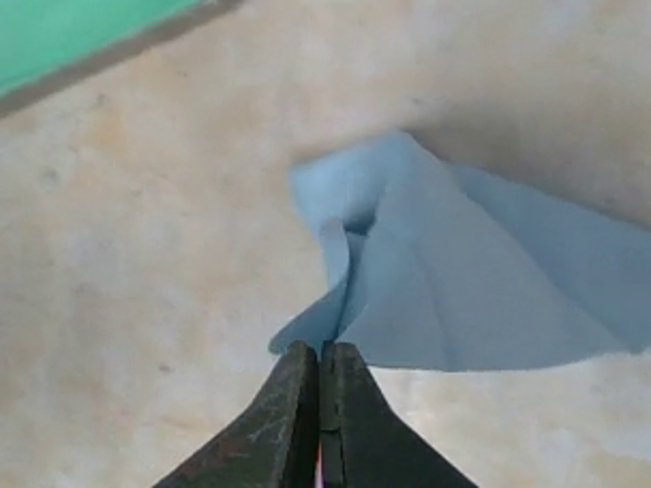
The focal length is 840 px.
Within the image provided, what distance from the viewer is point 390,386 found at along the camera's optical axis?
0.842ft

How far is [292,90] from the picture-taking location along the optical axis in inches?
10.43

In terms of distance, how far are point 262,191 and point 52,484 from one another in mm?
169

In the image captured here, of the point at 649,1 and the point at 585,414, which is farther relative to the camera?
the point at 585,414

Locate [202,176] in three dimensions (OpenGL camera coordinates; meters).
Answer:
(-0.042, 0.023, -0.290)

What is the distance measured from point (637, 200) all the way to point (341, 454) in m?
0.145

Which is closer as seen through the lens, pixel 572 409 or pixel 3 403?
pixel 572 409

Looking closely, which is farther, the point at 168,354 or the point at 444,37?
the point at 168,354

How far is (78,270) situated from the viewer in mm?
329

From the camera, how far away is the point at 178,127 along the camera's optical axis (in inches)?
11.52

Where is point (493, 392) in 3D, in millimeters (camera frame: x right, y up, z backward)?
(48, -42, -239)

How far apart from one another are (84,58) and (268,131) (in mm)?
75

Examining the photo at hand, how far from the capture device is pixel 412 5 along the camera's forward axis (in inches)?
9.43

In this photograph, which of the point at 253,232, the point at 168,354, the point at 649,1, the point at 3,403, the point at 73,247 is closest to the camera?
the point at 649,1

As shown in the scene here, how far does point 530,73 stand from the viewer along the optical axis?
223 mm

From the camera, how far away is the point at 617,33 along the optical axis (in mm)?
209

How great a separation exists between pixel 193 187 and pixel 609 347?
5.87 inches

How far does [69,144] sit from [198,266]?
0.077m

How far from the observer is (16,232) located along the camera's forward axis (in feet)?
1.141

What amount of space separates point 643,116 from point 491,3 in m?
0.052

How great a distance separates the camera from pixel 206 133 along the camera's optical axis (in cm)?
28.6

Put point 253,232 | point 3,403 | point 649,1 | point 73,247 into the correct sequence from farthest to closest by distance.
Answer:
point 3,403, point 73,247, point 253,232, point 649,1

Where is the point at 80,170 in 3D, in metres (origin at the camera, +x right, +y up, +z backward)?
(-0.093, 0.028, -0.322)
